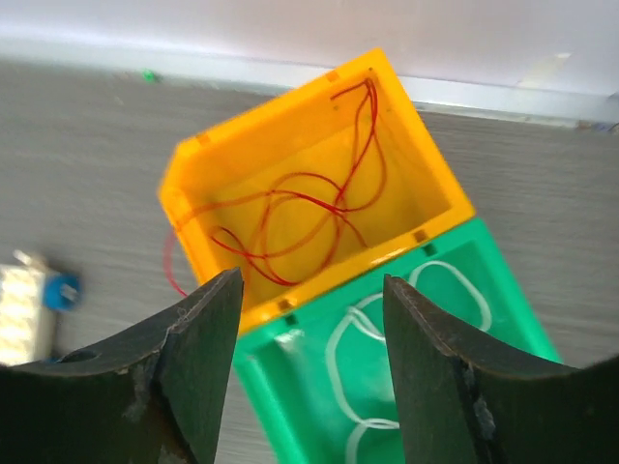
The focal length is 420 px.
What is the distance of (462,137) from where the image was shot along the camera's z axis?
1.060 ft

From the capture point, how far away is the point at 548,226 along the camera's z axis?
12.26 inches

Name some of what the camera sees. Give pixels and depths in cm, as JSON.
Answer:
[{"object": "orange bin", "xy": [196, 174], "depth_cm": 28.1}]

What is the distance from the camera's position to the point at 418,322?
0.10 metres

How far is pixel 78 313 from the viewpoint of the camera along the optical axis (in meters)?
0.33

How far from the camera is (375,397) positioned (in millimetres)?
301

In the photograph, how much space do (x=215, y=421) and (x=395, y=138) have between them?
0.733 feet

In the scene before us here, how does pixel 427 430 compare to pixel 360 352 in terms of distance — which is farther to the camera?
pixel 360 352

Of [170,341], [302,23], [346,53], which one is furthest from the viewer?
[346,53]

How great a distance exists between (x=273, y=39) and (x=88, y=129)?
17.2 cm

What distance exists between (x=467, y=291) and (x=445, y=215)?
3.37 inches

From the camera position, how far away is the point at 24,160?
354 mm

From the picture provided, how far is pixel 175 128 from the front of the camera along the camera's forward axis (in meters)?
0.35

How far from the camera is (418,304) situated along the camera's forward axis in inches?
4.23

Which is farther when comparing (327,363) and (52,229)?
(52,229)

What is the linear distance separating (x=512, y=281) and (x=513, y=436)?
0.640 ft

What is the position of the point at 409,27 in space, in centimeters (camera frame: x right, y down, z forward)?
(6.9, -14.2, 28.7)

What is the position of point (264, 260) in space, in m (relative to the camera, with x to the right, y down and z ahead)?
(-0.034, 0.022, 0.319)
